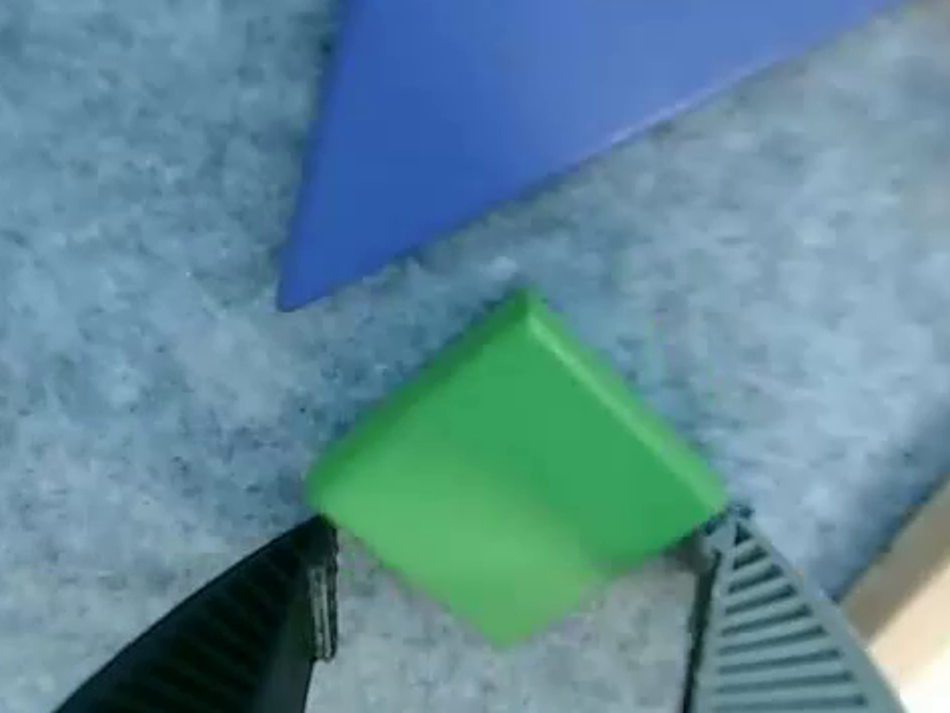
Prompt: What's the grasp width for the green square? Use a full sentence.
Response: A gripper closing on the green square needs an opening of about 1.4 inches.

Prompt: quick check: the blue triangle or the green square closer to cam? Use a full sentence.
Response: Between the blue triangle and the green square, the one closer to the camera is the blue triangle.

